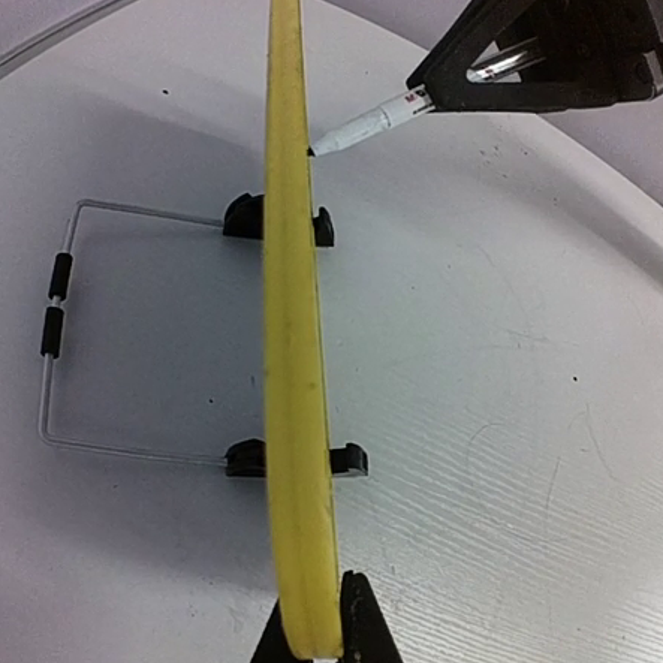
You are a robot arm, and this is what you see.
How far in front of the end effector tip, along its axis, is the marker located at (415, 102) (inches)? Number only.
5.1
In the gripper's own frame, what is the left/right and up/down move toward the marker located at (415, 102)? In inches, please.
right by 1.2, then up by 3.5
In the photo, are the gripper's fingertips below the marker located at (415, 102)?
yes
